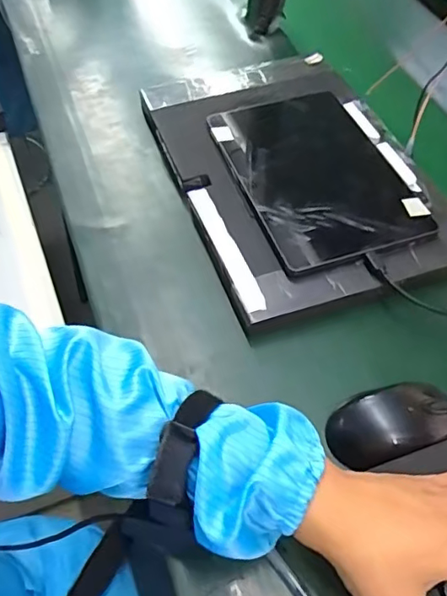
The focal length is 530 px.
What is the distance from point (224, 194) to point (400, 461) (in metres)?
0.32

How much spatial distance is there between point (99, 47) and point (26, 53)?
106 mm

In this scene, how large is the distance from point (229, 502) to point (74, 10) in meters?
0.81

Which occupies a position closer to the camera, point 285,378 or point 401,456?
point 401,456

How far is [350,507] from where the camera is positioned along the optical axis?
1.083 feet

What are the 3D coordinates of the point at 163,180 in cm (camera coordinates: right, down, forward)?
(-7.0, -13.5, 61.2)

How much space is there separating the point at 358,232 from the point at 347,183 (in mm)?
73

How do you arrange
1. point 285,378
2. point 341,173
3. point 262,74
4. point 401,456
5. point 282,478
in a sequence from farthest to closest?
point 262,74 → point 341,173 → point 285,378 → point 401,456 → point 282,478

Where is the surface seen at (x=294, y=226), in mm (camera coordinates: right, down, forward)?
(71, -72, 530)

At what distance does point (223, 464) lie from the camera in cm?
33.4

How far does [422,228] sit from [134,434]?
0.36 metres

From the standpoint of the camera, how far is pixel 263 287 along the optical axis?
50.8 cm

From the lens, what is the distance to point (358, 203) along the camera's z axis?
1.839ft

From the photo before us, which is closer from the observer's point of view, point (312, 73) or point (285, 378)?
point (285, 378)

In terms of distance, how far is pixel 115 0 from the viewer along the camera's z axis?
849 mm

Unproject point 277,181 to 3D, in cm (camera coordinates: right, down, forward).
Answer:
(5.9, -12.6, 57.4)

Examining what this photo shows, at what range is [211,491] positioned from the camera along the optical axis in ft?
1.08

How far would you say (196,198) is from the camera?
0.58m

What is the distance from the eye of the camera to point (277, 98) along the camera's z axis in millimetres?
661

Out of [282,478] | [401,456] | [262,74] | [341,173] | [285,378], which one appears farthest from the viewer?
[262,74]

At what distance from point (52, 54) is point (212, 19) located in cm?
26.6

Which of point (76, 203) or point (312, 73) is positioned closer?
point (76, 203)

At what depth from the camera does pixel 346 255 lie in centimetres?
51.2
